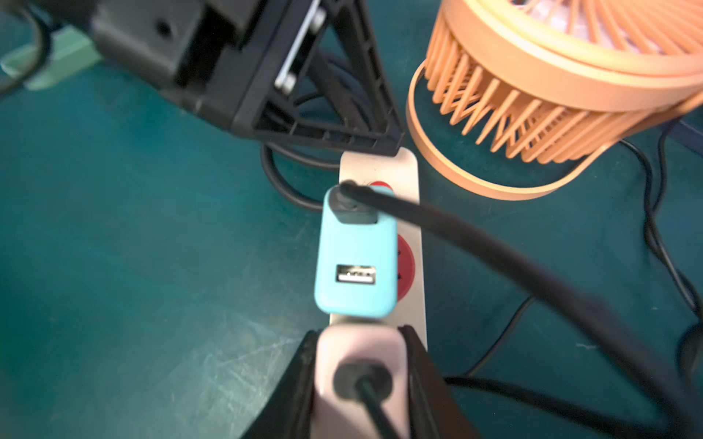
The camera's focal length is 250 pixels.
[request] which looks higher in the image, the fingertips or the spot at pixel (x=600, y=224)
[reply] the spot at pixel (x=600, y=224)
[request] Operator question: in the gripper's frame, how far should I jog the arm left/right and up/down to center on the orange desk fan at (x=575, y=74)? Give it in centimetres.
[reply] right: 10 centimetres, then up: 9 centimetres
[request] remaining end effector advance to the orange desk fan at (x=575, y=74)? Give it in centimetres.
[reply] about 7 centimetres
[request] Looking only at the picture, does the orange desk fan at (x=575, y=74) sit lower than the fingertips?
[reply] no
